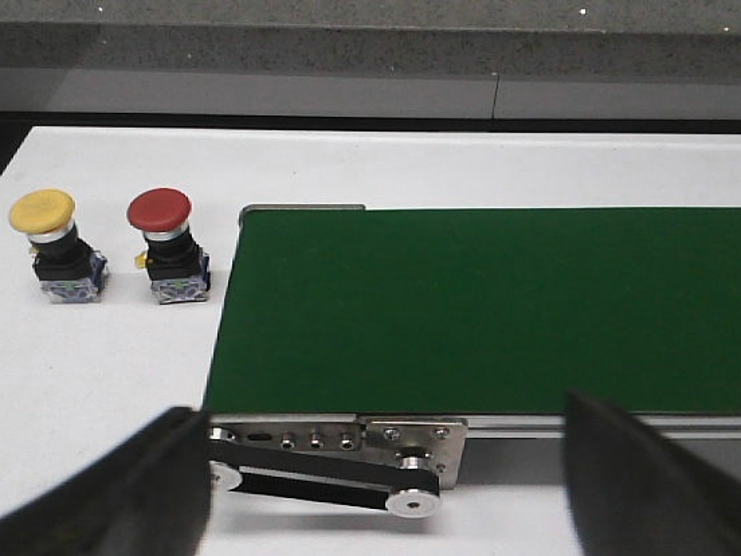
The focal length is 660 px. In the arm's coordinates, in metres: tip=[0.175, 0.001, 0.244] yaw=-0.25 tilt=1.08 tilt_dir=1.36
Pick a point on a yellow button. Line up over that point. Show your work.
Yellow button: pixel (40, 211)
Spot straight below the gripper: below the image
Error right in the image ≈ -0.218 m
Error up in the image ≈ 0.254 m
Image right, in the arm's axes = (cos(yaw), sin(yaw)) = (cos(-0.25), sin(-0.25)) = (0.969, -0.247)
Image up, in the arm's axes = (-sin(yaw), cos(yaw)) = (0.247, 0.969)
Move = error right * image right + error up * image up = -0.218 * (0.969, -0.247) + 0.254 * (0.247, 0.969) = (-0.149, 0.300) m
Goal = tip + move = (0.175, 0.001) + (-0.149, 0.300) = (0.026, 0.301) m
Distance to move = sqrt((-0.149)^2 + 0.300^2) = 0.335 m
Already lined up (within 0.02 m)? 0.335 >= 0.02, so no
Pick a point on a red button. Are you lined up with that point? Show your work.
Red button: pixel (157, 211)
Spot straight below the gripper: below the image
Error right in the image ≈ -0.148 m
Error up in the image ≈ 0.256 m
Image right, in the arm's axes = (cos(yaw), sin(yaw)) = (cos(-0.25), sin(-0.25)) = (0.969, -0.247)
Image up, in the arm's axes = (-sin(yaw), cos(yaw)) = (0.247, 0.969)
Move = error right * image right + error up * image up = -0.148 * (0.969, -0.247) + 0.256 * (0.247, 0.969) = (-0.080, 0.285) m
Goal = tip + move = (0.175, 0.001) + (-0.080, 0.285) = (0.095, 0.286) m
Distance to move = sqrt((-0.080)^2 + 0.285^2) = 0.296 m
Lined up (within 0.02 m)? 0.296 >= 0.02, so no
